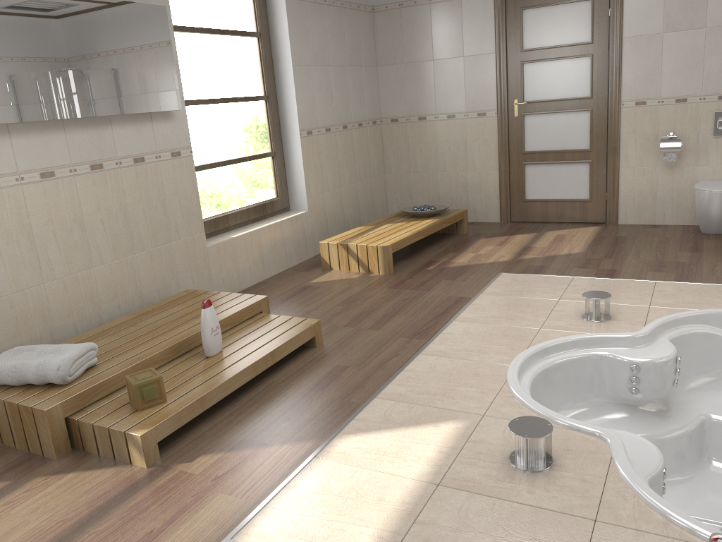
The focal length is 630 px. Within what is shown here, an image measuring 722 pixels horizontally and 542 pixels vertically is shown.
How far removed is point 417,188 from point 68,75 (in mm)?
3854

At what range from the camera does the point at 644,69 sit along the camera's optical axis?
517 centimetres

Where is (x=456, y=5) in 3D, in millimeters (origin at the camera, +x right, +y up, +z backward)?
(876, 2434, -5732)

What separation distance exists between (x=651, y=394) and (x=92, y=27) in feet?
11.1

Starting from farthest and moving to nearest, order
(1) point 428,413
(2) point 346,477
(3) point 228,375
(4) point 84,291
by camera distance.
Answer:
(4) point 84,291 > (3) point 228,375 > (1) point 428,413 > (2) point 346,477

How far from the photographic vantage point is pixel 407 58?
6.09 metres

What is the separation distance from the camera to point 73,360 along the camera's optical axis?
263cm

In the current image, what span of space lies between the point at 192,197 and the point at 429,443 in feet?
8.12

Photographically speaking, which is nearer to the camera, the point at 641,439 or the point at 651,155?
the point at 641,439

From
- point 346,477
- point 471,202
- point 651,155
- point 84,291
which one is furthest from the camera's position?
point 471,202

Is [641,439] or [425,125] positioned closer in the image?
[641,439]

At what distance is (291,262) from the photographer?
16.8 feet

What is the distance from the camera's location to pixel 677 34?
4.99 meters

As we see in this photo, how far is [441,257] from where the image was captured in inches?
196

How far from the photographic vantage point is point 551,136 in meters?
5.68

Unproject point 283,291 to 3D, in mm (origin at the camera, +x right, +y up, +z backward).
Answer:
(-555, -148, -4451)

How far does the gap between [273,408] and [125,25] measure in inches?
89.3

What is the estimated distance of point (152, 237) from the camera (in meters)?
3.81

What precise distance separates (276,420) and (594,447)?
4.12ft

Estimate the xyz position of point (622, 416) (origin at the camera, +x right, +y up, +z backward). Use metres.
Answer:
(1.31, -0.73, -3.13)

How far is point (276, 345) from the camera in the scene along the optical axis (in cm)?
308

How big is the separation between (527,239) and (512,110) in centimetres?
129

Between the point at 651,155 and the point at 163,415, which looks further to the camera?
the point at 651,155
